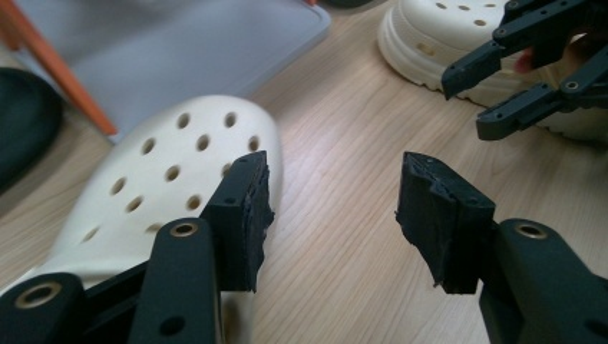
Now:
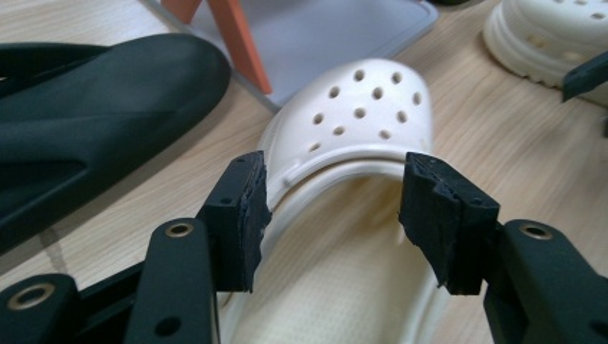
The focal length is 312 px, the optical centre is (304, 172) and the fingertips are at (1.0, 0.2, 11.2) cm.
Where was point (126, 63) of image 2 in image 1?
out of view
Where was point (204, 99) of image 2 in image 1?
[20, 148]
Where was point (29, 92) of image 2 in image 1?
out of view
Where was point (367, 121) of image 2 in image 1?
[179, 183]
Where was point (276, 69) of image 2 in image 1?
[123, 103]
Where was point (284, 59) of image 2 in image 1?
[134, 90]
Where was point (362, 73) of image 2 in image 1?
[187, 118]
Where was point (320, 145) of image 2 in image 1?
[98, 230]
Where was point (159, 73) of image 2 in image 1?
out of view
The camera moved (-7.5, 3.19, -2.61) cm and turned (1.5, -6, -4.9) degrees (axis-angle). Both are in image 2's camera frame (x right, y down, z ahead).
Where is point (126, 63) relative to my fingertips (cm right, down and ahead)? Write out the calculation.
Match in image 1: out of view, so can't triangulate
Depth by eye ≈ 21.8 cm
Right of the camera = (x − centre x) × depth ÷ focal length = (126 − 304) × 21.8 ÷ 312 = -12.4 cm
Down from the camera = (y − centre y) × depth ÷ focal length = (63 − 172) × 21.8 ÷ 312 = -7.6 cm
From the fingertips = (right, down, depth) − fingertips = (-12.4, -7.6, 21.8) − (1.0, 0.2, 11.2) = (-13.4, -7.8, 10.6) cm
Between the fingers? no
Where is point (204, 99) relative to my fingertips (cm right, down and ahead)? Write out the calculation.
Match in image 1: (20, 148)
Lens distortion: small
With the camera's turn undone = (20, 148) rotated by (-1.5, 6, 4.9) degrees = (78, 137)
Disparity in x = 78 − 204 = -126 px
Pixels from centre = 78 − 304 = -226 px
Depth = (focal length × move right − pixels from centre × move ahead) ÷ disparity = (312 × (-7.5) − (-226) × (-2.61)) ÷ (-126) = (-2340 − 589.86) ÷ (-126) = -2929.86 ÷ (-126) = 23.3 cm
Right of the camera = (x − centre x) × depth ÷ focal length = (204 − 304) × 23.3 ÷ 312 = -7.5 cm
Down from the camera = (y − centre y) × depth ÷ focal length = (99 − 172) × 23.3 ÷ 312 = -5.5 cm
From the fingertips = (right, down, depth) − fingertips = (-7.5, -5.5, 23.3) − (1.0, 0.2, 11.2) = (-8.5, -5.7, 12.1) cm
Between the fingers? no
